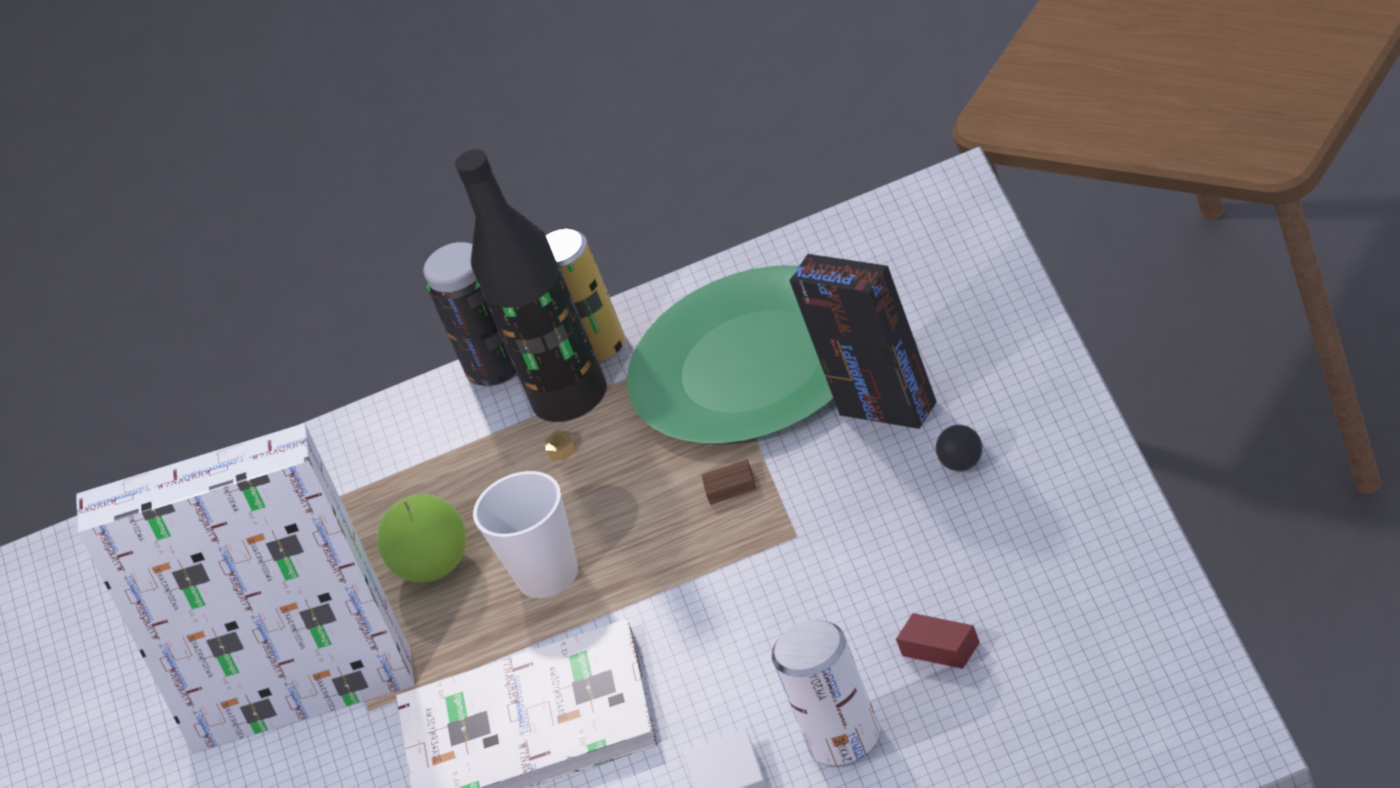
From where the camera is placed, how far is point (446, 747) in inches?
185.62

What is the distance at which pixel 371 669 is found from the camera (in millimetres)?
4794

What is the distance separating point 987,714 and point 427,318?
2.085m

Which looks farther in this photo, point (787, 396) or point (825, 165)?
point (825, 165)

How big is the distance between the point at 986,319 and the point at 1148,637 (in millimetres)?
479

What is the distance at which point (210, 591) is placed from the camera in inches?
185.49

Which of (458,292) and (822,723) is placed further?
(458,292)

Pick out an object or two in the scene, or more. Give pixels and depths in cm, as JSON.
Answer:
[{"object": "box", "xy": [245, 588], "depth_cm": 471.4}, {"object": "bottle", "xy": [529, 301], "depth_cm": 492.5}]

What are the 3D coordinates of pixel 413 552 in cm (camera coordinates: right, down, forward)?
(-26.4, 14.6, 486.3)

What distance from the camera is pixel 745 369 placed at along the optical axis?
4.997 meters

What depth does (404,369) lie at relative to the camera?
6.482 m

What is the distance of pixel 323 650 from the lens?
4773 mm

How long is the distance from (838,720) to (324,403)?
204.0 cm

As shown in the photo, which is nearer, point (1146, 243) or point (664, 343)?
point (664, 343)

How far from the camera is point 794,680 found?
14.802ft

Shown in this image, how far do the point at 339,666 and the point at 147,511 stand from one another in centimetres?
25.8

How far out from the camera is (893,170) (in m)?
6.488

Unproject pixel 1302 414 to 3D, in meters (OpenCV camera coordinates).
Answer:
(0.679, 0.023, 5.958)
